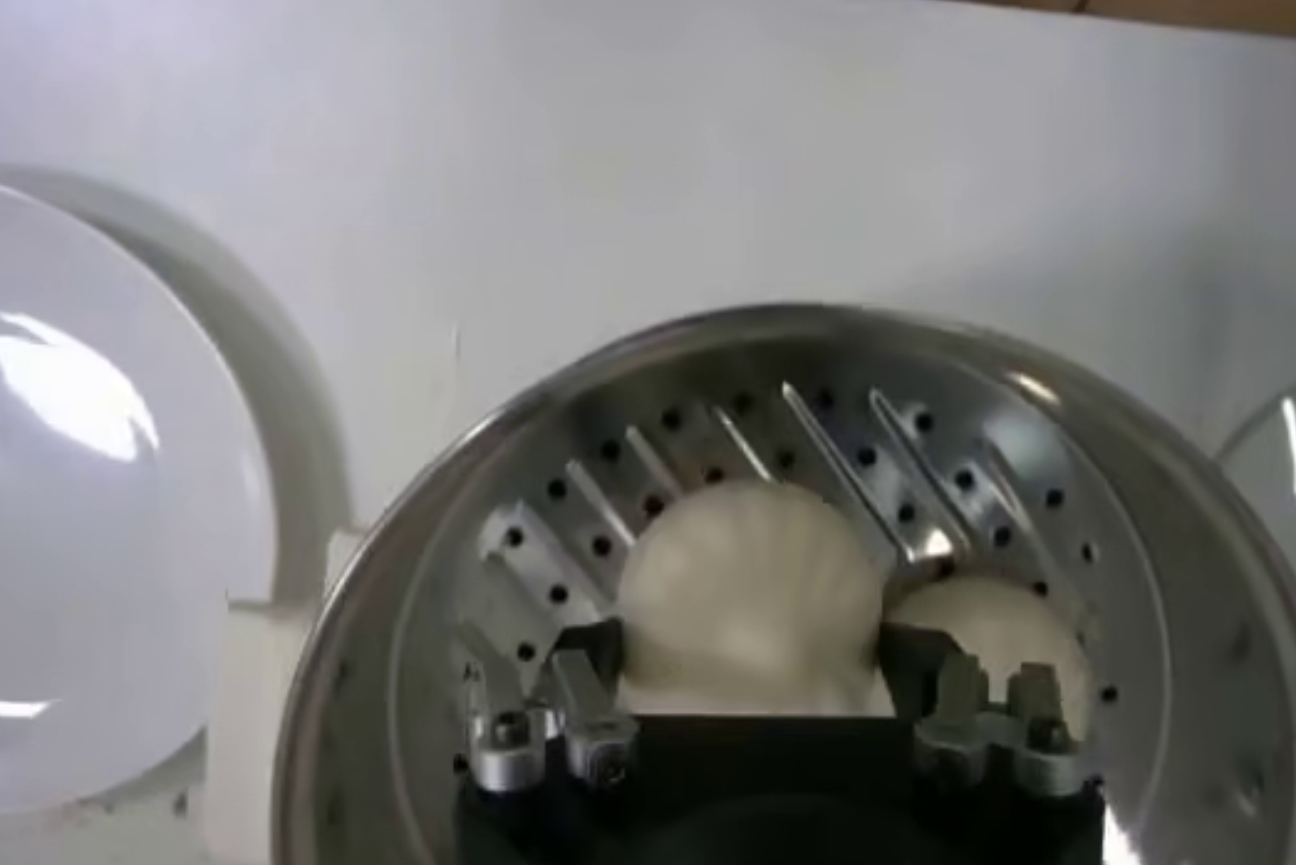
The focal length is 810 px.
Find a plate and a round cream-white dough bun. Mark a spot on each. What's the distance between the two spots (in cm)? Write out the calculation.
Plate: pixel (90, 469), depth ≈ 41.1 cm
Round cream-white dough bun: pixel (997, 618), depth ≈ 26.9 cm
Difference in the image plane ≈ 41.5 cm
Depth difference = 41.1 - 26.9 = 14.2 cm
Total distance = √(difference in the image plane² + depth difference²) = √(41.5² + 14.2²) = 43.9 cm
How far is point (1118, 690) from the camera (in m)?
0.30
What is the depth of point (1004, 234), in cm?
41.3
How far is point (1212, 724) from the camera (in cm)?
27.1
